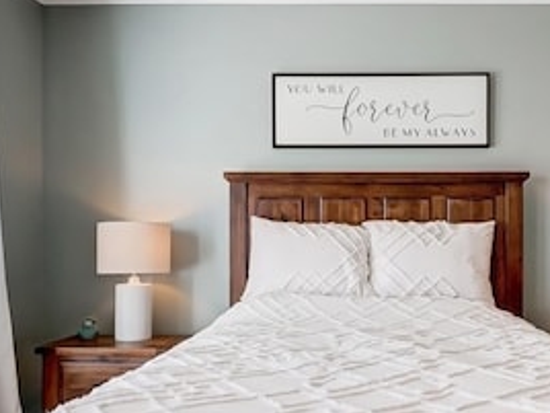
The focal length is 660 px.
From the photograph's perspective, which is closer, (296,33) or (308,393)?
(308,393)

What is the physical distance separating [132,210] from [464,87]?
1.95m

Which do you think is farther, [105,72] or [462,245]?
[105,72]

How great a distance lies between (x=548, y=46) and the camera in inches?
137

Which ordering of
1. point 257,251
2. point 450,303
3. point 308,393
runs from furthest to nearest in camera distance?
point 257,251 > point 450,303 > point 308,393

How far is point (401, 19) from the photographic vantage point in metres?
3.61

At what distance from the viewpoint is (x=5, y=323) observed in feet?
10.2

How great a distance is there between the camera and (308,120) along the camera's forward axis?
3.65m

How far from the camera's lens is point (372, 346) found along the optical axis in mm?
2018

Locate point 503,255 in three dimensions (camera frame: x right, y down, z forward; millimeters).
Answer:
(1225, 262, 3383)

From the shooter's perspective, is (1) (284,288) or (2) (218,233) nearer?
(1) (284,288)

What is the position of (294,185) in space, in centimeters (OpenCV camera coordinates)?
(12, -10, 354)

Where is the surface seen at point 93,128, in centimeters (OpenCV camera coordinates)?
(-97, -42, 386)

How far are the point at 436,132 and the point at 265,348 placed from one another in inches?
76.2

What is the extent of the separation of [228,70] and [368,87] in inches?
30.4

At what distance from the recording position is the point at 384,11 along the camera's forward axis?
3.63 m

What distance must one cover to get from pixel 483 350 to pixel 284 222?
5.38 feet

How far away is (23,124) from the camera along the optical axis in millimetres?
3715

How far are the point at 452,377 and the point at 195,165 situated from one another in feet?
7.93

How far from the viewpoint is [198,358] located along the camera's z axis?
191 cm

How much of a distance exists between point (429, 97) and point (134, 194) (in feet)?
5.60

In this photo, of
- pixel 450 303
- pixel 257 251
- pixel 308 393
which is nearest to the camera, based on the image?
pixel 308 393

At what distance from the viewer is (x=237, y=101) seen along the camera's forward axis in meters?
3.73
